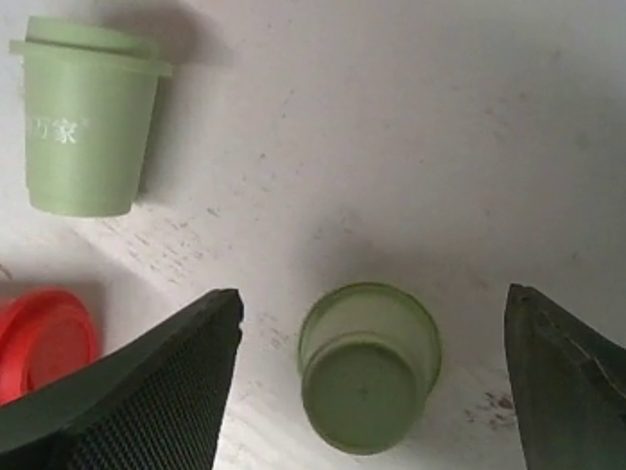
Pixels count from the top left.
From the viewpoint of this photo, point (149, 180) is 190 mm away.
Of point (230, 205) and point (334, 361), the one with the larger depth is point (230, 205).
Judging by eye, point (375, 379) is 140 mm from the camera.
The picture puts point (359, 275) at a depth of 181 mm.
